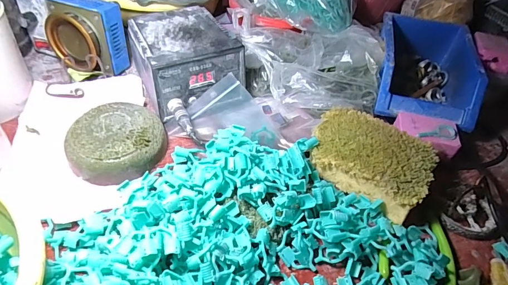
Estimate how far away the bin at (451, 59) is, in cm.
48.4
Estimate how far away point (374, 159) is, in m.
0.363
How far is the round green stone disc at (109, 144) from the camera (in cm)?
38.7
